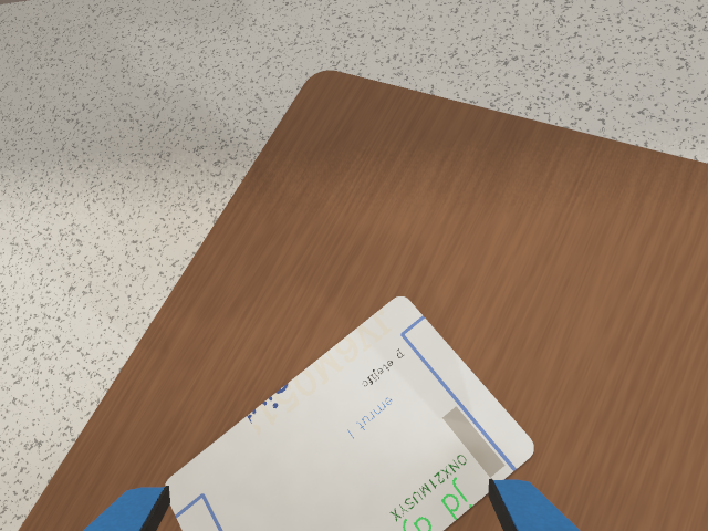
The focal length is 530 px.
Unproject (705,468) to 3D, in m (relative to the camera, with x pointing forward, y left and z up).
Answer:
(0.119, -0.079, -0.046)

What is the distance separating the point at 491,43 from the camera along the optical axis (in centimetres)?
18.2

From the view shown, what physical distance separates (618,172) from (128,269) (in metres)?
0.16

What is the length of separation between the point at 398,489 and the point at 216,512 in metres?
0.05

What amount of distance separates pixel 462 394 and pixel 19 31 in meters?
0.27

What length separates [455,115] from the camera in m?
0.17

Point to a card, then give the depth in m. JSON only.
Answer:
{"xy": [358, 441], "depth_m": 0.139}

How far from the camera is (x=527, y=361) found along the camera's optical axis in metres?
0.14

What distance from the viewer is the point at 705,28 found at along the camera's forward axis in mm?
165

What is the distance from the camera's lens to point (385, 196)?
16.8 cm

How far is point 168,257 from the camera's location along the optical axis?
17.9 cm

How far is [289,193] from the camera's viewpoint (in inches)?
6.98

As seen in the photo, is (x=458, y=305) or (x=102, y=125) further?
(x=102, y=125)

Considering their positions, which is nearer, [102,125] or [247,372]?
[247,372]

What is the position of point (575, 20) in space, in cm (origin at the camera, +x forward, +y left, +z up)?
(17.8, -7.4, 8.2)

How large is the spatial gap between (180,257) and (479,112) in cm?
10.9

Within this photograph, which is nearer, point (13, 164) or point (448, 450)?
point (448, 450)

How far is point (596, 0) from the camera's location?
0.18 meters
